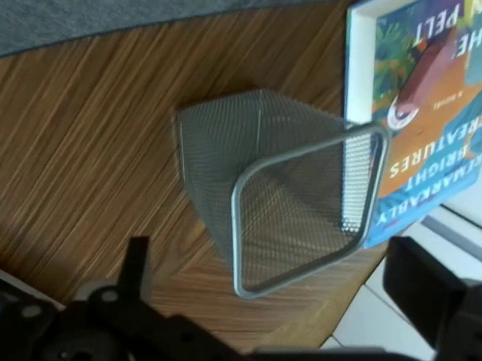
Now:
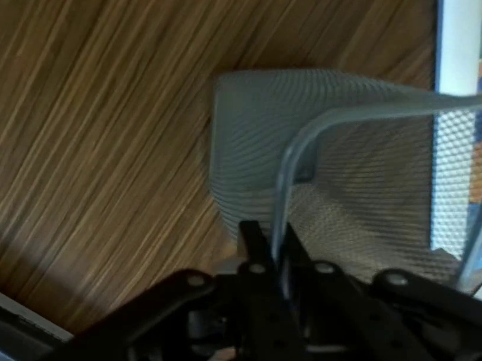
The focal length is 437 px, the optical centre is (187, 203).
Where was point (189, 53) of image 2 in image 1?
[169, 93]
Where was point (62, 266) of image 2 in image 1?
[64, 253]
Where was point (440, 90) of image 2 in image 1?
[347, 117]
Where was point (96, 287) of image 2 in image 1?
[89, 269]
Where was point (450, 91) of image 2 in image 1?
[354, 119]
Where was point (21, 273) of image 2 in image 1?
[31, 261]
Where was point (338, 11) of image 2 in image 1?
[276, 63]
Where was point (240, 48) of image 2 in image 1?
[206, 90]
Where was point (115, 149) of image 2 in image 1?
[109, 164]
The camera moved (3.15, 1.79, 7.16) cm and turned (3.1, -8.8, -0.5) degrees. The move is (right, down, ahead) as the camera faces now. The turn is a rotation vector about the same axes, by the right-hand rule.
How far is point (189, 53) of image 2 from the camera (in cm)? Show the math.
Match in image 1: (169, 93)
Lens distortion: small
With the camera's turn undone = (169, 93) rotated by (-3.1, 8.8, 0.5) degrees = (237, 117)
Parallax in y = 117 − 53 = 64 px
Pixels from centre = 117 − 203 = -86 px
Depth = (focal length × move down − pixels from centre × move ahead) ÷ parallax = (437 × 1.79 − (-86) × 7.16) ÷ 64 = (782.23 − (-615.76)) ÷ 64 = 1397.99 ÷ 64 = 21.8 cm
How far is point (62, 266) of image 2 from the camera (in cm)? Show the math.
Match in image 1: (64, 253)
Lens distortion: small
With the camera's turn undone = (64, 253) rotated by (-3.1, 8.8, 0.5) degrees = (133, 274)
Parallax in x = 133 − 62 = 71 px
Pixels from centre = 133 − 187 = -54 px
Depth = (focal length × move right − pixels from centre × move ahead) ÷ parallax = (437 × 3.15 − (-54) × 7.16) ÷ 71 = (1376.55 − (-386.64)) ÷ 71 = 1763.19 ÷ 71 = 24.8 cm
